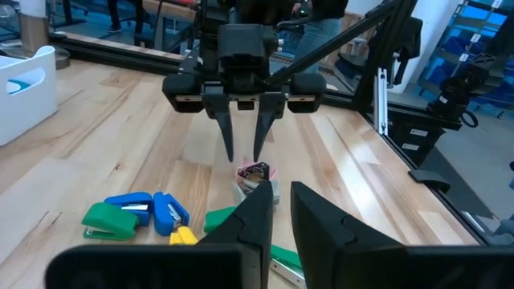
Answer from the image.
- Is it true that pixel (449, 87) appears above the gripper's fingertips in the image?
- Yes.
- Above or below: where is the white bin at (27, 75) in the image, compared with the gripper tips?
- In the image, the white bin at (27, 75) is above the gripper tips.
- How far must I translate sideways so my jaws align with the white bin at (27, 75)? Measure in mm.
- Just about 277 millimeters to the left.
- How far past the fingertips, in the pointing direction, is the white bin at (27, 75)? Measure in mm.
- Something like 210 millimeters.
